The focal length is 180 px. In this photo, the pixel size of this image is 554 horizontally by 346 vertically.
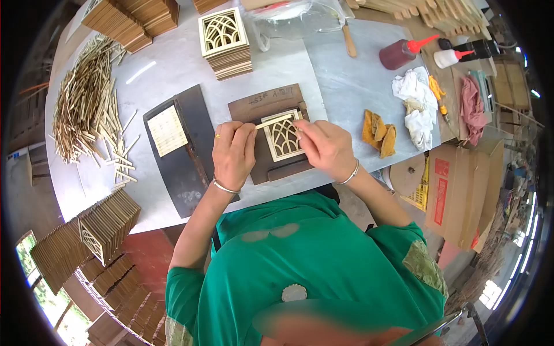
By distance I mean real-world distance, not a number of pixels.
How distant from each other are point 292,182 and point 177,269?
0.306 m

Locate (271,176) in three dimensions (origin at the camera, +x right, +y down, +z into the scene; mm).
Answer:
(-12, 8, 346)

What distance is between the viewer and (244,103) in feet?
1.059

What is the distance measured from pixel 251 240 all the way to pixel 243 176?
105 mm

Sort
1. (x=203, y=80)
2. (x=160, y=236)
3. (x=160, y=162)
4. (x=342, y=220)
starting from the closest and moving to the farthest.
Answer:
(x=342, y=220), (x=203, y=80), (x=160, y=162), (x=160, y=236)

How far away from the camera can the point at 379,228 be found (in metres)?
0.277

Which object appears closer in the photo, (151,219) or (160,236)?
(151,219)

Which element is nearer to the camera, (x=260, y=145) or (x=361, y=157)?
(x=260, y=145)

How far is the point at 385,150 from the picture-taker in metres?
0.334

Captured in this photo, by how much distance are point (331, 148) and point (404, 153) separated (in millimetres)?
288

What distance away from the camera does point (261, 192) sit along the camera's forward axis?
0.375 m

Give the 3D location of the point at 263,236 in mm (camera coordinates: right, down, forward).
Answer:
(-21, 92, 243)

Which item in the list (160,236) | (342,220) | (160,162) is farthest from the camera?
(160,236)

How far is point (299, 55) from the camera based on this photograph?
31.2 cm

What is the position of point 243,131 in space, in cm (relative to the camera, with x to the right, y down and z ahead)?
(-5.3, -6.3, 26.7)

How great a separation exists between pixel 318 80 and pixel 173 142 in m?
0.337

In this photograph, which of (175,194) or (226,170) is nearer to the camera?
(226,170)

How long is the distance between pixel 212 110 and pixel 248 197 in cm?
20.0

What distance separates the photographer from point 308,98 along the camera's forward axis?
336 mm

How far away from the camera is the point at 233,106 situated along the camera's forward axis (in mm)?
326

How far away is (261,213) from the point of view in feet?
1.173

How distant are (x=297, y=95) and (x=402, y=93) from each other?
0.963ft

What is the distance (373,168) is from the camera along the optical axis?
385 mm
